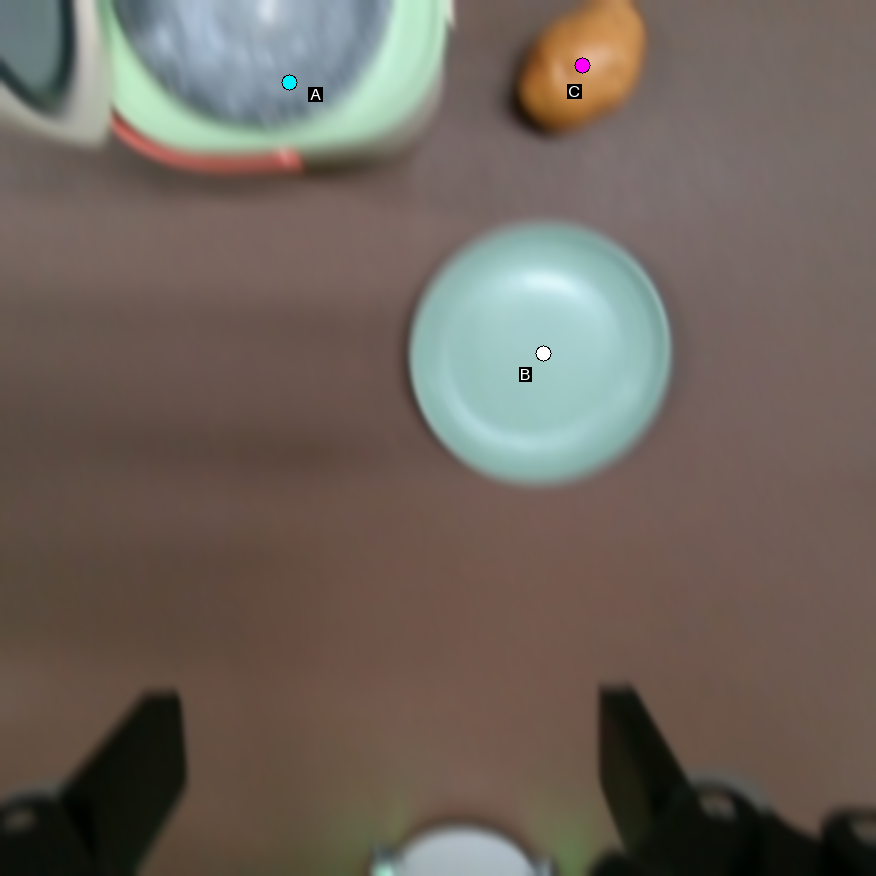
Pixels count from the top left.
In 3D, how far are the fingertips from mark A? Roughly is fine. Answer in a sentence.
The distance separating mark A from the fingertips is 312mm.
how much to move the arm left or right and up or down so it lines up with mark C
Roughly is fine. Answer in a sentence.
Before approaching mark C, the arm must first move 100mm to the right and 257mm up.
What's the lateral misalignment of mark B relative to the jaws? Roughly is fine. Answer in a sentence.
The lateral offset of mark B from the gripper fingertips is 87mm to the right.
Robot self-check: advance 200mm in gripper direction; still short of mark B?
Yes.
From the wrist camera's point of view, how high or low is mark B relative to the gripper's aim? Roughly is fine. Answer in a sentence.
On the wrist cam picture, mark B is away from where the fingers aim, vertically, by 69mm up.
